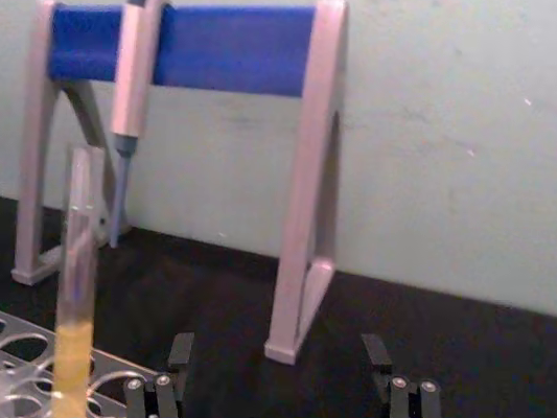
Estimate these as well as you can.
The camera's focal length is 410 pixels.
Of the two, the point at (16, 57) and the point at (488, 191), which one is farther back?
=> the point at (16, 57)
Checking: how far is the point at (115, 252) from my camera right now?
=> 19.1 in
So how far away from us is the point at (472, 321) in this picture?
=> 15.8 in
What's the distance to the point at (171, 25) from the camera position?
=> 13.4 in
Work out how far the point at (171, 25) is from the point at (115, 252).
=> 10.7 in
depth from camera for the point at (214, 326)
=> 14.4 in
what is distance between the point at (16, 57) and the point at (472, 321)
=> 25.4 in
